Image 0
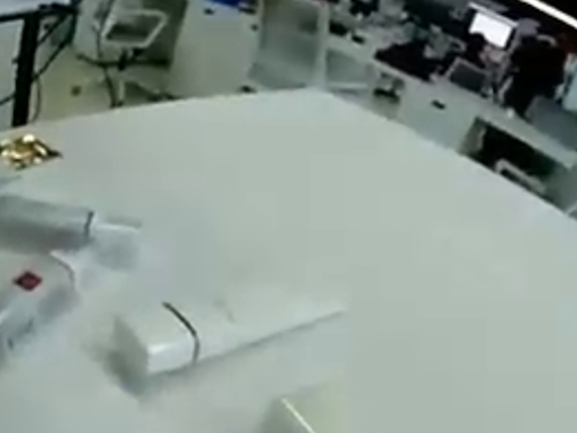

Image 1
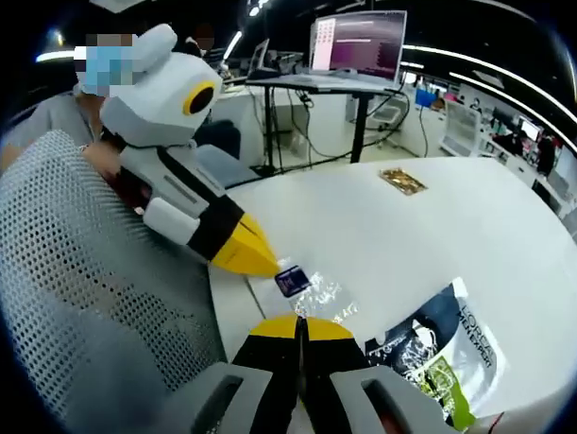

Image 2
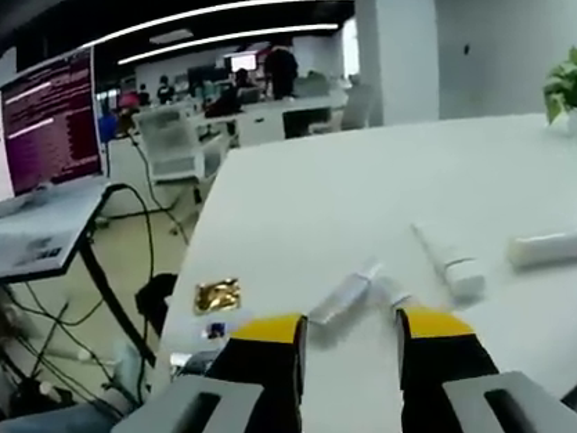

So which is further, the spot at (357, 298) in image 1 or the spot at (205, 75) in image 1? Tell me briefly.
Probably the spot at (357, 298) in image 1.
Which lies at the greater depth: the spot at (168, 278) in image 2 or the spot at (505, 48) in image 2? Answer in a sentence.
The farther one is the spot at (505, 48) in image 2.
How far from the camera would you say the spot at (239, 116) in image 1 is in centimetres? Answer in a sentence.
It's roughly 136.1 centimetres from the lens.
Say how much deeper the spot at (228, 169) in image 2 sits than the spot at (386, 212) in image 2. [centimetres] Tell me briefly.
41.2 centimetres.
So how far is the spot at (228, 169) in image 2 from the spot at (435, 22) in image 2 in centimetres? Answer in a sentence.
That's roughly 306.5 centimetres.
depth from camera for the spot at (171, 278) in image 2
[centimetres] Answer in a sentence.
The camera is 121.7 centimetres from the spot at (171, 278) in image 2.
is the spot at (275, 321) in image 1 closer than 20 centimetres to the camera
yes
